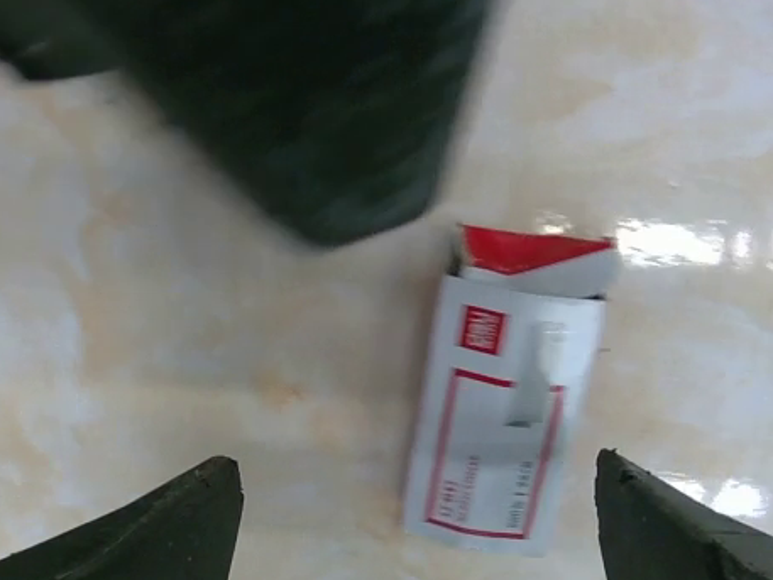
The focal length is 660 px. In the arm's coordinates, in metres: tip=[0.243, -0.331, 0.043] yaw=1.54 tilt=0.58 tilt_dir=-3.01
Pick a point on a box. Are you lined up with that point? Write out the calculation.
Box: at (520, 318)
Where the gripper would land: (421, 446)
Error right in the image: about 0.023 m
Error up in the image: about 0.034 m
Image right, in the arm's axes = (cos(yaw), sin(yaw)) = (cos(1.54), sin(1.54)) = (0.031, 1.000)
Image up, in the arm's axes = (-sin(yaw), cos(yaw)) = (-1.000, 0.031)
Move = error right * image right + error up * image up = 0.023 * (0.031, 1.000) + 0.034 * (-1.000, 0.031) = (-0.033, 0.024) m
Goal = tip + move = (0.243, -0.331) + (-0.033, 0.024) = (0.210, -0.307) m
Distance to move = sqrt((-0.033)^2 + 0.024^2) = 0.041 m
Lined up (within 0.02 m)? 0.041 >= 0.02, so no
